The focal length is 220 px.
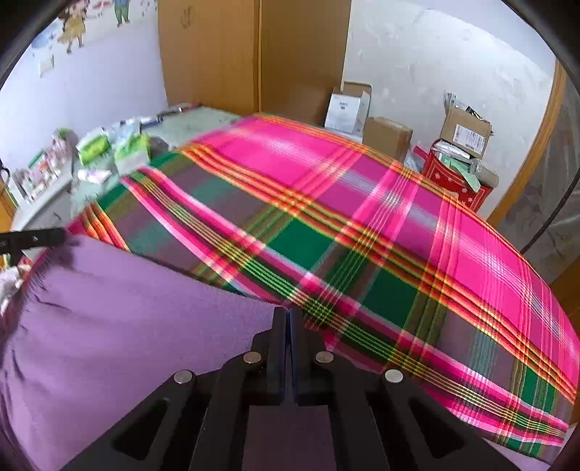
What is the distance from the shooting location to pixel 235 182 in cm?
20.8

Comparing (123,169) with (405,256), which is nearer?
(405,256)

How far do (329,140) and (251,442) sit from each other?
319 millimetres

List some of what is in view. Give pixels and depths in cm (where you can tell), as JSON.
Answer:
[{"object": "garment", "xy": [126, 308], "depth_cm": 12.5}, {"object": "plaid blanket", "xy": [362, 217], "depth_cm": 18.9}, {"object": "wooden wardrobe", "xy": [253, 54]}]

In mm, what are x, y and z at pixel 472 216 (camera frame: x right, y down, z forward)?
(232, -48, 205)

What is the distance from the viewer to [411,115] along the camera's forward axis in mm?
750

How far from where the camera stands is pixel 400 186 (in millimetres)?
222

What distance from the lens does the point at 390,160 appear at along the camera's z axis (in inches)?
10.00

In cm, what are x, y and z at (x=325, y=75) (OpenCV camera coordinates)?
(17.3, -81.7, 76.0)

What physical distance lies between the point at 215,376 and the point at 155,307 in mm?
88

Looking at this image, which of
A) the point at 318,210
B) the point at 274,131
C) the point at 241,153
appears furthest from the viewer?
the point at 274,131

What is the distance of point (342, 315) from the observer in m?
0.136

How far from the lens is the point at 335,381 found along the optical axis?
6.3cm

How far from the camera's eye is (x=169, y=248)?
0.159 meters

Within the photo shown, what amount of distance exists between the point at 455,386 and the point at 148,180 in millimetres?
338

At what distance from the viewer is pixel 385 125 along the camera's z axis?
2.220 feet

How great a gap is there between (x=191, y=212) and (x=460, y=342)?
249 mm

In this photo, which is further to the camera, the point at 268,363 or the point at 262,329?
the point at 262,329
